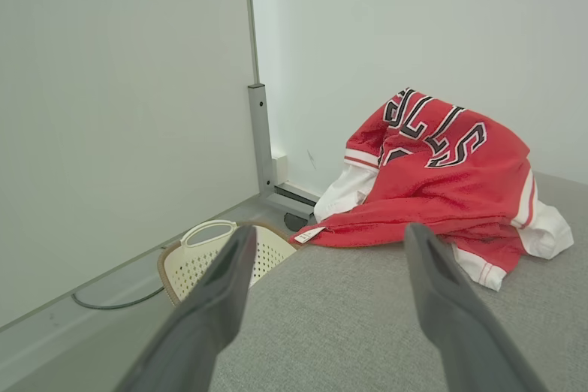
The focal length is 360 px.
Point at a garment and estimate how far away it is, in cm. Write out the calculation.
Location: (437, 173)
Edges: (345, 163), (561, 215)
Apparent size = sqrt((561 - 345)^2 + (215 - 163)^2) = 222 px
Actual size: about 23.2 cm
Distance = focal length * actual size / apparent size = 360 * 23.2 / 222 = 37.6 cm
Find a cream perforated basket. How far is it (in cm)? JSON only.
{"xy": [187, 257], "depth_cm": 76.3}
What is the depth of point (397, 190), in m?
0.368
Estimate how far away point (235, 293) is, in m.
0.086
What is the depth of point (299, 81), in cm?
95.1
